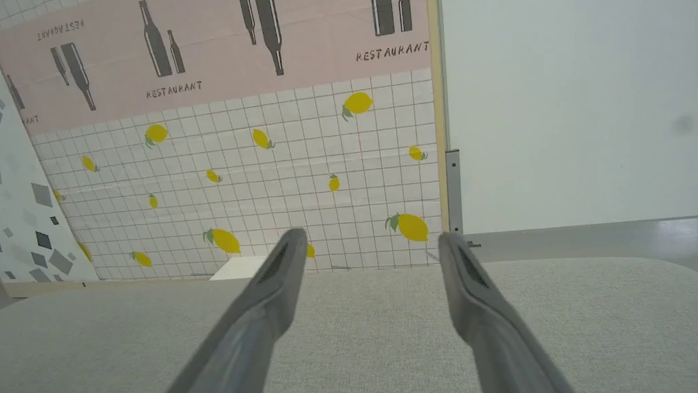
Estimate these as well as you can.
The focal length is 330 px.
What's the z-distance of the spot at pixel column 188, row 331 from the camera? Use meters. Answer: approx. 0.395 meters
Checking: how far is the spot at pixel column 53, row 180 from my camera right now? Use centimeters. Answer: approx. 110.7 centimeters
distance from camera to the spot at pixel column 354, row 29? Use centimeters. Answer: approx. 79.4 centimeters
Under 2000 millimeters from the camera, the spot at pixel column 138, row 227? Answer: yes
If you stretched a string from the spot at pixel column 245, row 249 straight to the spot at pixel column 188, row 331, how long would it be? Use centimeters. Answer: approx. 68.4 centimeters
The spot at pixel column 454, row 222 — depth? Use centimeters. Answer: approx. 103.3 centimeters
